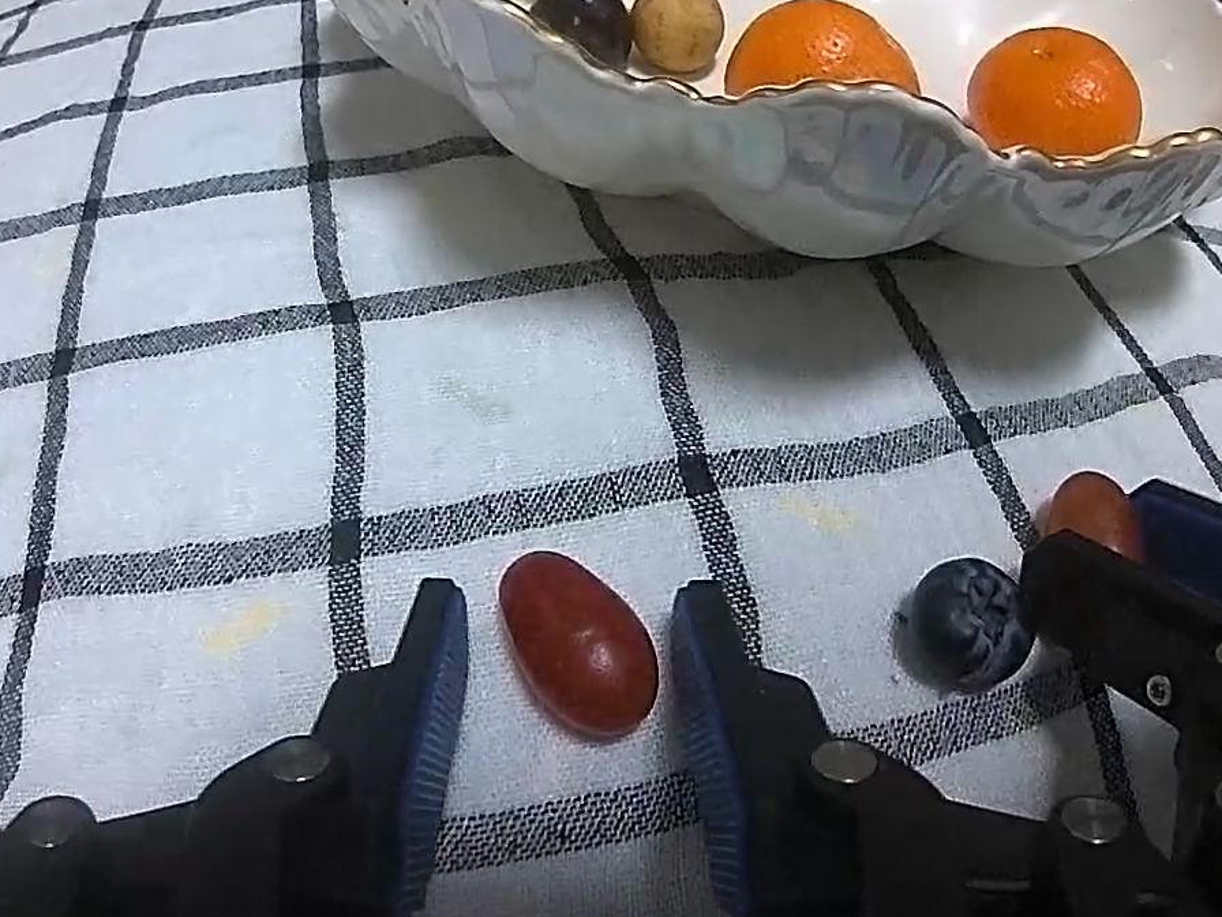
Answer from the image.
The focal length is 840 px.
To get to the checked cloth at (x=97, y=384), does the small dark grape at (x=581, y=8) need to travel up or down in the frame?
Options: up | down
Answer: down
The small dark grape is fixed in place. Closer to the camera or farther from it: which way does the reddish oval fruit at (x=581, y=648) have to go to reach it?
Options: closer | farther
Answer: farther
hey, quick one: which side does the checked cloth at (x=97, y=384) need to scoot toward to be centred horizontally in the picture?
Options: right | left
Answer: right
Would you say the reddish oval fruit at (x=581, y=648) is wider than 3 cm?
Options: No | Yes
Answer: No
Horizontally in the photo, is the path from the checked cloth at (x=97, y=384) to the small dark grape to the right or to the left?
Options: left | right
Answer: right
